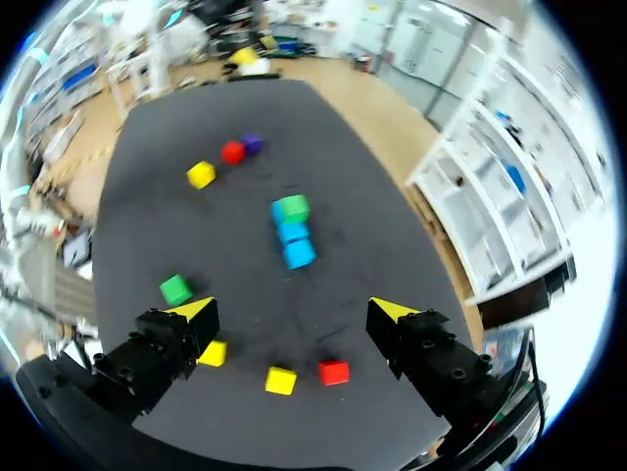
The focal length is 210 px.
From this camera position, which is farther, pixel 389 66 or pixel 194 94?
pixel 389 66

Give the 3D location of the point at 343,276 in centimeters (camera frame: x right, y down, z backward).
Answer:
(6.9, 7.6, -32.3)

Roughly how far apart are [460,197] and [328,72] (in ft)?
8.893

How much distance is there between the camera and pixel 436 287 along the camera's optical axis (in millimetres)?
345

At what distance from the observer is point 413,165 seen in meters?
1.758

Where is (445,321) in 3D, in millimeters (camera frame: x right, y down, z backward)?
(60, 38, -64)

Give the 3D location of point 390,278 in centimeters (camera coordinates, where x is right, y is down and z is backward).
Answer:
(16.0, 8.7, -33.7)

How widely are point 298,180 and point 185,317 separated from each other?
1.166 ft

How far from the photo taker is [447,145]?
3.615 ft

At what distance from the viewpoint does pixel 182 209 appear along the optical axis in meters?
0.322

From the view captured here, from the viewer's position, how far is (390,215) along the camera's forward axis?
0.405m

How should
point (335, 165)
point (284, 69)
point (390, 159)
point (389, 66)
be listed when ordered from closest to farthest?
point (335, 165) → point (390, 159) → point (284, 69) → point (389, 66)

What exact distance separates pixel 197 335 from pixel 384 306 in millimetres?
92

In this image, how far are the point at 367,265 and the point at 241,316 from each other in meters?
0.221

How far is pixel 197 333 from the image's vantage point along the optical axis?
0.078 meters

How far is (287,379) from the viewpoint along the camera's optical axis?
21.0cm

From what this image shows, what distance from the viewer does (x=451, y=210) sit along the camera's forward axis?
1.312m

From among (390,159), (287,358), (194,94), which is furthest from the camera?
(390,159)

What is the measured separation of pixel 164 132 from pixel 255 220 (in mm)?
365

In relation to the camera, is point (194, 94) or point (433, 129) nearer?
point (194, 94)

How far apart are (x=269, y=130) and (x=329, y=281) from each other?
37.2 cm

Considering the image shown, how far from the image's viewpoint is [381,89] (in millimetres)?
2672

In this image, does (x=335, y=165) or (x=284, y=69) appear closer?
(x=335, y=165)
